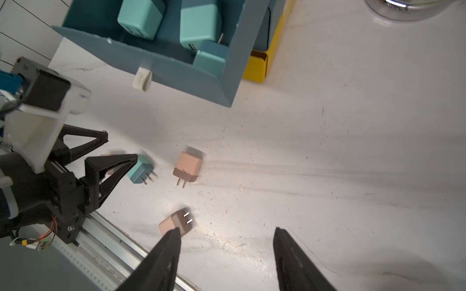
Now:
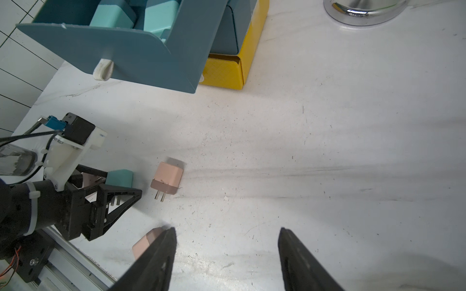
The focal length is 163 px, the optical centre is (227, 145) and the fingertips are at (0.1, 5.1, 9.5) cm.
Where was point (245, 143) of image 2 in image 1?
[262, 139]
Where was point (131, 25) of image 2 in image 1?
[160, 18]
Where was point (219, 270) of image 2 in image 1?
[233, 248]
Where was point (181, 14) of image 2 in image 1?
[233, 48]
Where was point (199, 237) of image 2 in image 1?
[216, 220]
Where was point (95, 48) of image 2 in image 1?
[136, 60]
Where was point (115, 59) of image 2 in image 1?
[154, 70]
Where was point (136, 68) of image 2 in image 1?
[176, 80]
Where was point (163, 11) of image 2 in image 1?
[202, 17]
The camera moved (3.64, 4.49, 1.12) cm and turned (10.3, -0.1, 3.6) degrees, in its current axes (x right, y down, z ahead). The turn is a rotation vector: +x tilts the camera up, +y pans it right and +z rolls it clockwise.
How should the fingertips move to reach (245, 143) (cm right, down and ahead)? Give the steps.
In image 1: (262, 139)
Lens distortion: small
Without the rotation = (262, 139) rotated by (-10.3, 0.1, -3.6) degrees = (263, 166)
Disparity in y = 166 − 143 = 23 px
Pixels from centre = 166 − 145 = 21 px
Depth = (focal length × move down − pixels from centre × move ahead) ÷ disparity = (163 × 4.49 − 21 × 1.12) ÷ 23 = (731.87 − 23.52) ÷ 23 = 708.35 ÷ 23 = 30.8 cm
Right of the camera = (x − centre x) × depth ÷ focal length = (245 − 227) × 30.8 ÷ 163 = 3.4 cm
Down from the camera = (y − centre y) × depth ÷ focal length = (143 − 145) × 30.8 ÷ 163 = -0.4 cm
Offset = (right, down, depth) − fingertips = (3.4, -0.4, 30.8) − (0.1, 5.1, 9.5) = (3.3, -5.5, 21.3) cm
If I closed now, would that point be between the fingertips? no
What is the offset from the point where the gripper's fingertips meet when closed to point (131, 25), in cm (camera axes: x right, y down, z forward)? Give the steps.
In image 1: (160, 18)
Lens distortion: small
Without the rotation = (160, 18) rotated by (-10.3, 0.1, -3.6) degrees = (161, 64)
Disparity in y = 64 − 25 = 39 px
Pixels from centre = 64 − 145 = -81 px
Depth = (focal length × move down − pixels from centre × move ahead) ÷ disparity = (163 × 4.49 − (-81) × 1.12) ÷ 39 = (731.87 − (-90.72)) ÷ 39 = 822.59 ÷ 39 = 21.1 cm
Right of the camera ≈ -12.4 cm
Down from the camera ≈ -14.5 cm
Offset = (right, down, depth) − fingertips = (-12.4, -14.5, 21.1) − (0.1, 5.1, 9.5) = (-12.5, -19.6, 11.6) cm
If I closed now, would that point be between the fingertips? no
